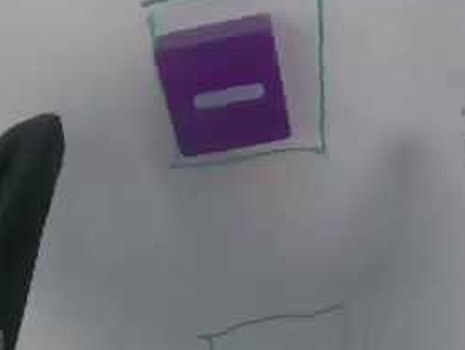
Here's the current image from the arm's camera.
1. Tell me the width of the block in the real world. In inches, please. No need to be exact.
1 inch
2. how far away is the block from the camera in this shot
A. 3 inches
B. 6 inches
B
